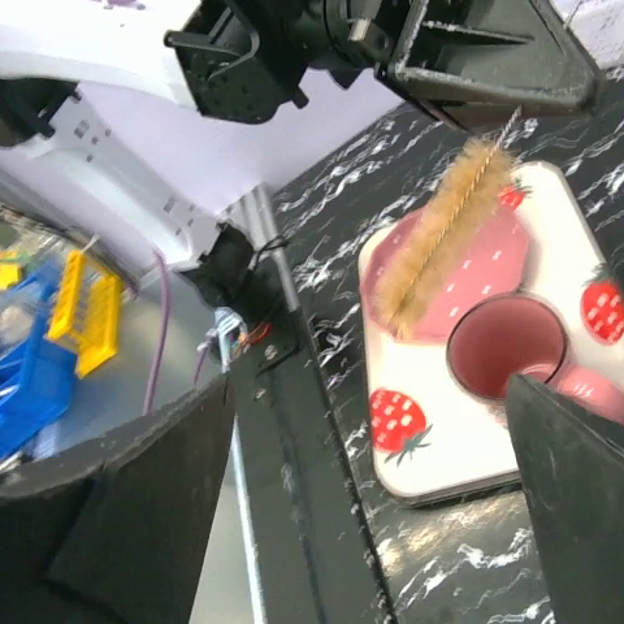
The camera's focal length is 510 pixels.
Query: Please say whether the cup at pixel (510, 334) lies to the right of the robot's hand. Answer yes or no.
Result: Yes.
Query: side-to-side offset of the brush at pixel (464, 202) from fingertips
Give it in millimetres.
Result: Right by 39 millimetres.
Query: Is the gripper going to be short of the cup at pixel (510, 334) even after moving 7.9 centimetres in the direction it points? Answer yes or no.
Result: Yes.
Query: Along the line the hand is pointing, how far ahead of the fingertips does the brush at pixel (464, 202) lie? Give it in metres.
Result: 0.089 metres.
